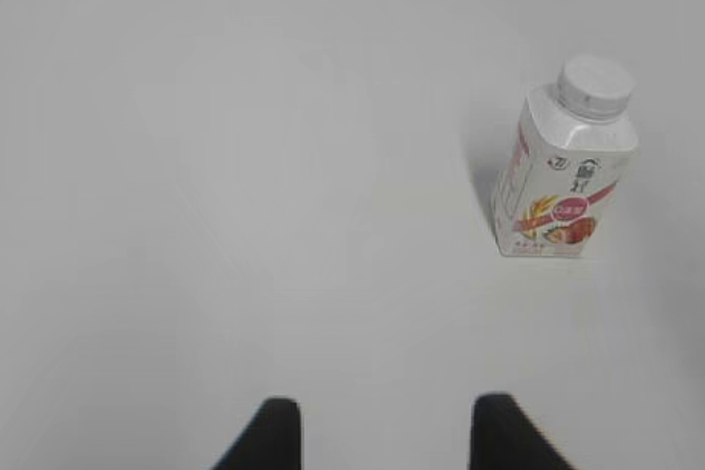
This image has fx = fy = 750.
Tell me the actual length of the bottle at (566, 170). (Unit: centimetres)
10.4 centimetres.
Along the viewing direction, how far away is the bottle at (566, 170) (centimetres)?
34.4 centimetres.
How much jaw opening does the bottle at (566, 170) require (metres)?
0.052 metres.
